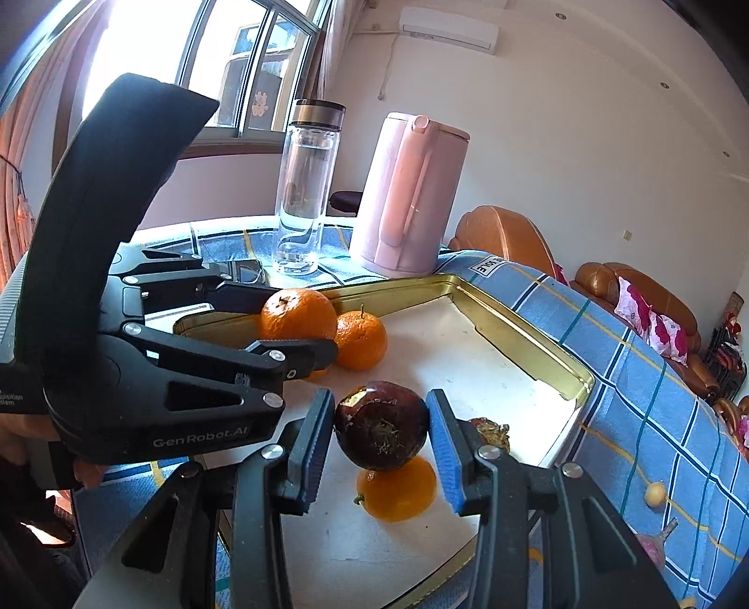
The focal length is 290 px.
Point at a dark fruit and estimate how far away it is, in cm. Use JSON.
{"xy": [383, 419], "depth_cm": 10.6}
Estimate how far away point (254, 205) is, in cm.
146.2
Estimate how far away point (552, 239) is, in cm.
210.4
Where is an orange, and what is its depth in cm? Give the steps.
Position in the image: (360, 337)
Edge pixels: (359, 310), (362, 370)
Span in pixels = √((362 - 359)² + (370 - 310)²) = 60 px
Physical span ≈ 4.4 cm
Distance from the camera = focal length · physical span / span in pixels = 290 · 4.4 / 60 = 21.3 cm
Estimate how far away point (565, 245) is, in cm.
208.9
